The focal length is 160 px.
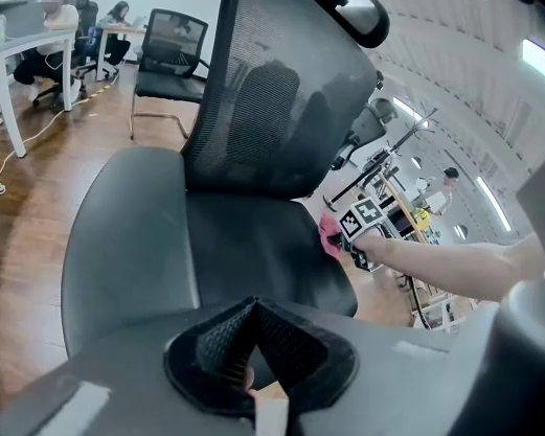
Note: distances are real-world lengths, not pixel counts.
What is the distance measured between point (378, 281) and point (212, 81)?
2.43 m

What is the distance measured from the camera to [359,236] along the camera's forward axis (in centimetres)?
35.5

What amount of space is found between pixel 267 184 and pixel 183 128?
135.1cm

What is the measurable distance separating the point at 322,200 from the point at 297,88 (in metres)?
1.80

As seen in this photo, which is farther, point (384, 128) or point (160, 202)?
point (384, 128)

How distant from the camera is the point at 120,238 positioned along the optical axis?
0.07 metres

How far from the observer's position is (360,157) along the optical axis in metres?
3.45

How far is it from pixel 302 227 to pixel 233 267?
27.5cm

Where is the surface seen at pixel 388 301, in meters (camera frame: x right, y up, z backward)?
(1.610, -1.105, -1.771)

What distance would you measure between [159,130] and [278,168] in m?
1.34

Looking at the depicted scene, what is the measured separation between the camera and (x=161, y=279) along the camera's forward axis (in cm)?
7.5

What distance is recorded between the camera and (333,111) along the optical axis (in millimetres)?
384

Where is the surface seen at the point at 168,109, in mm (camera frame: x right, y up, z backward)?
(-1082, 1209, -1308)

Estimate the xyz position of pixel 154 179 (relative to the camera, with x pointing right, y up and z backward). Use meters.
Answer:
(-0.099, 0.034, -0.111)

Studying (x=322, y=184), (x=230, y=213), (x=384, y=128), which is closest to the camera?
(x=230, y=213)

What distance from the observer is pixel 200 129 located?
0.877 ft

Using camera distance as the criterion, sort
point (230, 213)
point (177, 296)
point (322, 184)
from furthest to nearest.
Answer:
point (322, 184) > point (230, 213) > point (177, 296)

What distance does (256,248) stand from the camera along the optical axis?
37.2cm

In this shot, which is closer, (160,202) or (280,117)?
(160,202)

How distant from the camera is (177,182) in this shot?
124mm

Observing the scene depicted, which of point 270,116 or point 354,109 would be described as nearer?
point 270,116

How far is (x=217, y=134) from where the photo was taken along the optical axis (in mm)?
295

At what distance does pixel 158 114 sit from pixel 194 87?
59.6 cm
